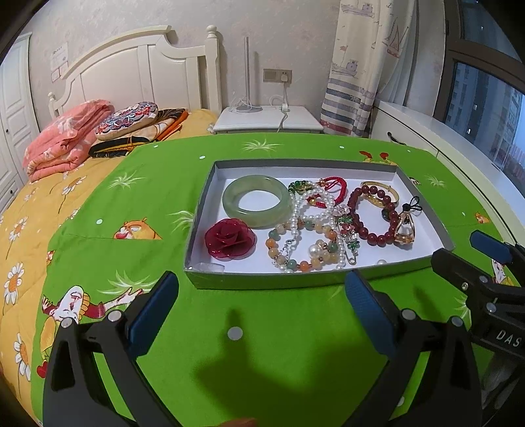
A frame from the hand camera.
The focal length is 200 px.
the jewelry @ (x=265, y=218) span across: 3 inches
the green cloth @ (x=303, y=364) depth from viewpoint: 5 inches
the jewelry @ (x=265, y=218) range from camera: 8 inches
